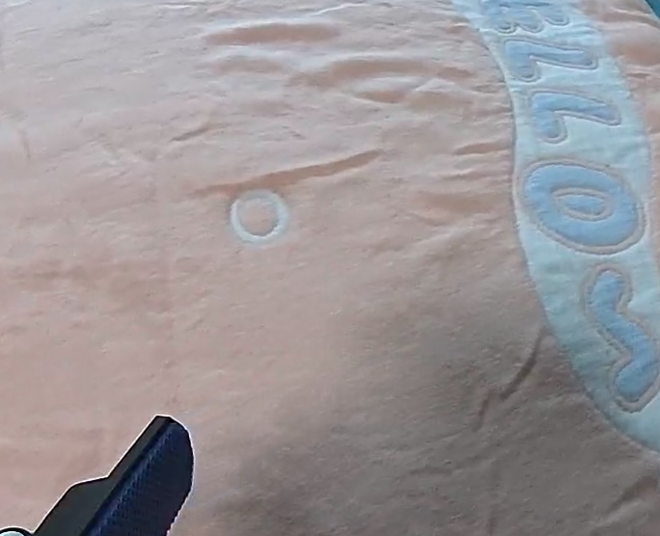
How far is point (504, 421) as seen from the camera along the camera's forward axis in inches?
7.90

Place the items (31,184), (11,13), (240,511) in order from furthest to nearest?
(11,13), (31,184), (240,511)

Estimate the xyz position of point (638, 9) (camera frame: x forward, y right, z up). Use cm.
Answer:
(33.8, 20.5, 17.9)

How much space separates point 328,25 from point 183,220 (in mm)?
147

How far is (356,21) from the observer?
0.322 metres

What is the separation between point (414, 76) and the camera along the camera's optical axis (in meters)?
0.295

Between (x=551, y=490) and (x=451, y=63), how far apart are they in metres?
0.222

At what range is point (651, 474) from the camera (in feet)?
0.610

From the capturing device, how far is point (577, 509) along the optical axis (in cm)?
18.1

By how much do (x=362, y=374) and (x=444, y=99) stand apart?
0.492 ft

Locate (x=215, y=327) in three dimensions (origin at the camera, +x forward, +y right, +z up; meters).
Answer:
(0.223, -0.044, -0.022)

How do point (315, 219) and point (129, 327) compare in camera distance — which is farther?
point (315, 219)

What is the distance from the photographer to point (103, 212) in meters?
0.253

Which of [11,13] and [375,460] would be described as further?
[11,13]

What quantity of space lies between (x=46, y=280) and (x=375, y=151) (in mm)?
158

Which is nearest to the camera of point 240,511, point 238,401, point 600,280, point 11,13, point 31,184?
point 240,511

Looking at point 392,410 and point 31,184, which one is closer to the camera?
point 392,410

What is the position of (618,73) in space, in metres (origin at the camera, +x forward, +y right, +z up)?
(0.300, 0.163, 0.113)

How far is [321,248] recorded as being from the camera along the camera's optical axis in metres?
0.241

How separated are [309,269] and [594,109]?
177 mm

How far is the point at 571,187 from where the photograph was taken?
25.7 cm

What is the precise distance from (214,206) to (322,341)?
0.079 m

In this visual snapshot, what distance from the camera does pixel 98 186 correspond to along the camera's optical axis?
0.857ft
